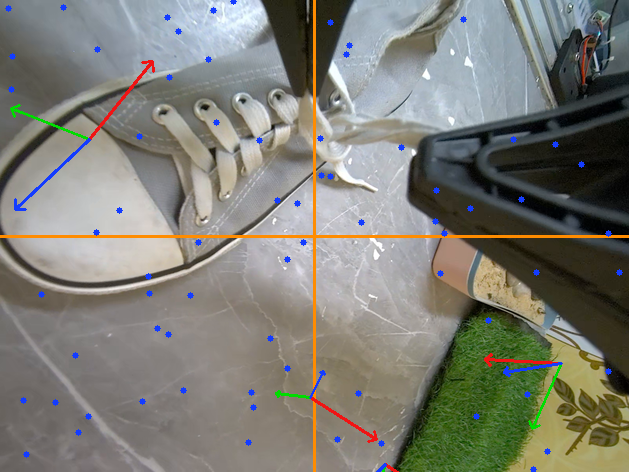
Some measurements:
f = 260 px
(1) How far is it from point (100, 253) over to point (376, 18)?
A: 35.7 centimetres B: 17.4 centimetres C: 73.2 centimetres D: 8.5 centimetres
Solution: B
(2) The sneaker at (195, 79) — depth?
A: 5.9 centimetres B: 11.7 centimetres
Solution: B
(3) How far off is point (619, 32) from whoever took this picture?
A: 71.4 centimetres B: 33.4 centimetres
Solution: B
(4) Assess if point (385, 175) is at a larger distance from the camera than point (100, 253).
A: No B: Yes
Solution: B
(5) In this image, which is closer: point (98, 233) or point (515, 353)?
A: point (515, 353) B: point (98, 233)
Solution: B
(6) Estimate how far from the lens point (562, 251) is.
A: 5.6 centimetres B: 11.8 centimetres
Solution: A
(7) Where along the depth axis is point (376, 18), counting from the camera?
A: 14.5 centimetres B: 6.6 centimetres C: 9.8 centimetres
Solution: A
